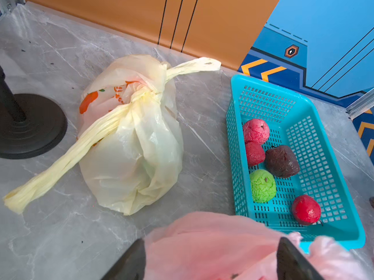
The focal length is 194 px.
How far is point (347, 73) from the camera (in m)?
0.725
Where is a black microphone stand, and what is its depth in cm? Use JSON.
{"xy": [18, 126], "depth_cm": 30.9}
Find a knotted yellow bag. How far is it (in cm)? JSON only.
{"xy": [133, 148], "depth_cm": 27.0}
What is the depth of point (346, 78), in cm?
74.2
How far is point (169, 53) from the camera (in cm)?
55.0
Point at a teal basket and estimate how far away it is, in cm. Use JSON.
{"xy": [267, 87], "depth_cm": 48.5}
